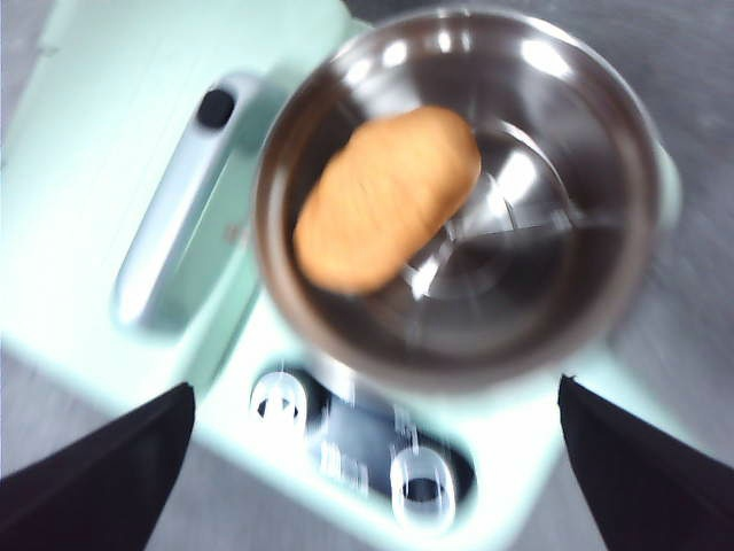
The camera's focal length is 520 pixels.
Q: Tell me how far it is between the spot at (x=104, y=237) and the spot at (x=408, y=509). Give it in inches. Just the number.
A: 8.6
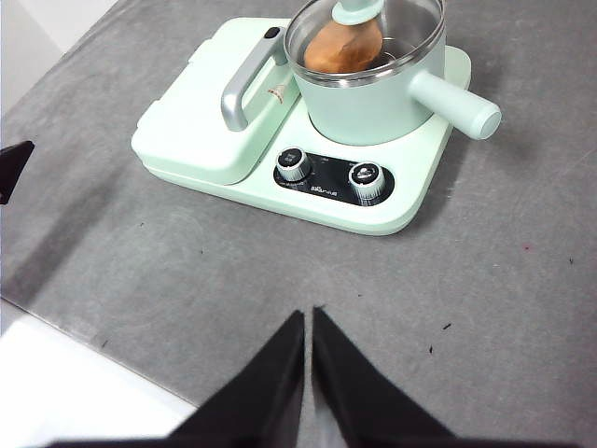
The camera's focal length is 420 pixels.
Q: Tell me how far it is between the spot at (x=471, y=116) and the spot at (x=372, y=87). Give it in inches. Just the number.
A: 3.5
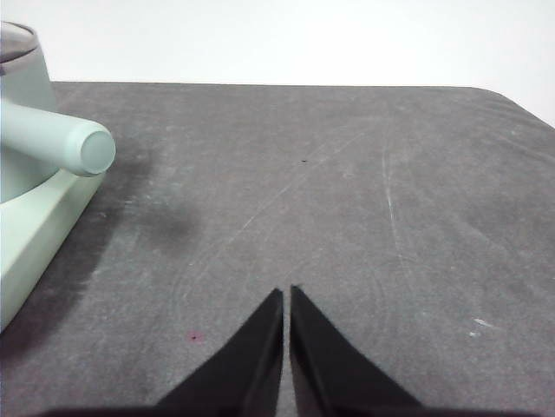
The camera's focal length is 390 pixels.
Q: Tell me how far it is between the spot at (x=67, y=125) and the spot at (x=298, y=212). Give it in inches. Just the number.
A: 8.2
